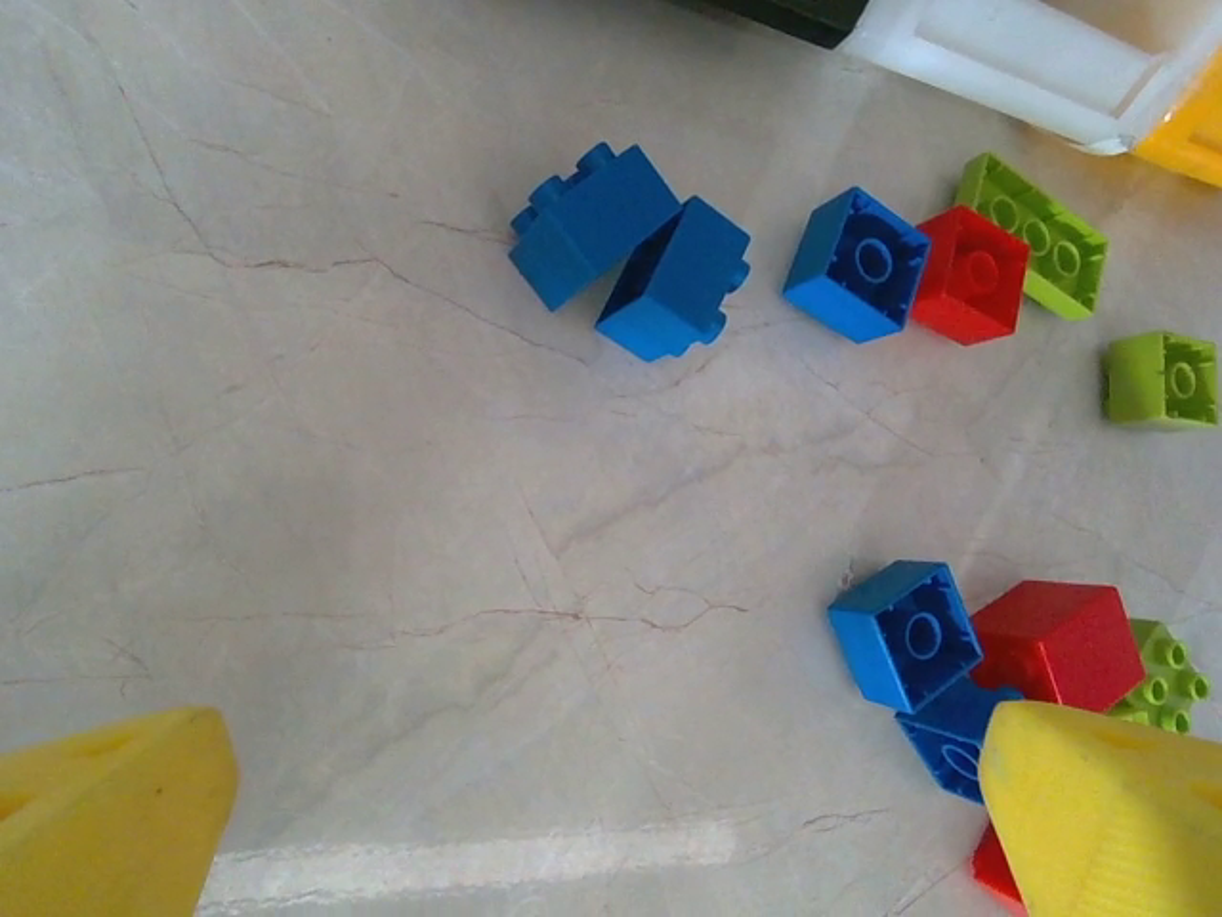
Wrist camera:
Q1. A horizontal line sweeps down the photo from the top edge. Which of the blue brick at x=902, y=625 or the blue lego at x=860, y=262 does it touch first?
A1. The blue lego.

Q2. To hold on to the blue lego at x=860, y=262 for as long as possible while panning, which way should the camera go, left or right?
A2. Right.

